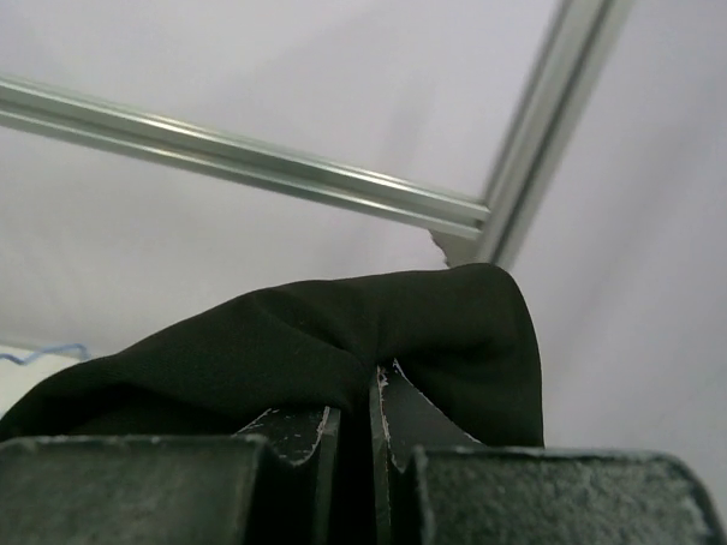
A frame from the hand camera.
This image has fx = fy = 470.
Distance of the spot at pixel [383, 165] from the lens? Measure in cm.
40.6
Please tell me the depth of the spot at pixel [88, 7] as seen from the camera. Measure in cm.
35.3
I want to know how far the spot at pixel [608, 268] is from the camera. Measure in cm.
43.6
Between the spot at pixel [19, 89] and the spot at pixel [343, 237], which is nearer the lens?
spot at pixel [19, 89]
Can you tell how far the spot at pixel [115, 234] is from the camera? Measure in cm.
73.4
